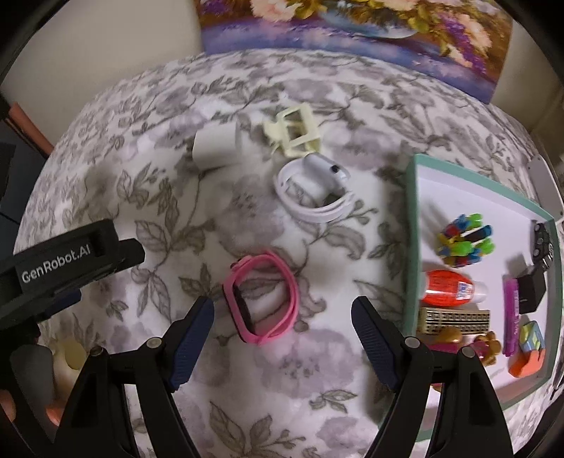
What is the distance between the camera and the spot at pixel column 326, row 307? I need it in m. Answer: 0.148 m
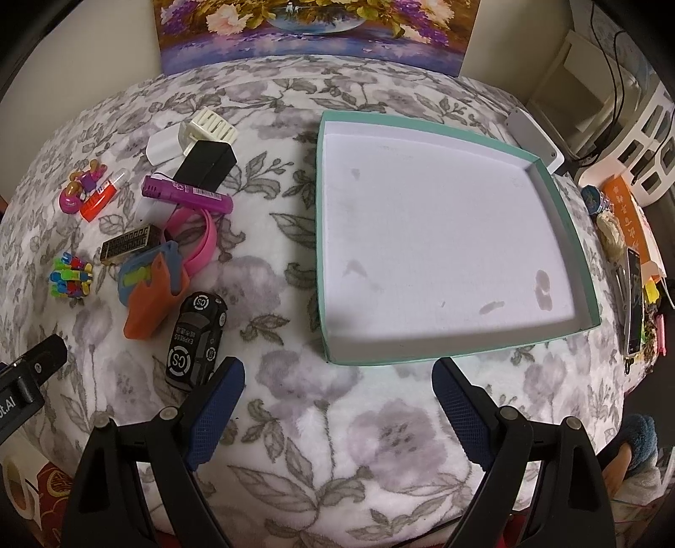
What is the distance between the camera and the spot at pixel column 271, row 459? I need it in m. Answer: 0.143 m
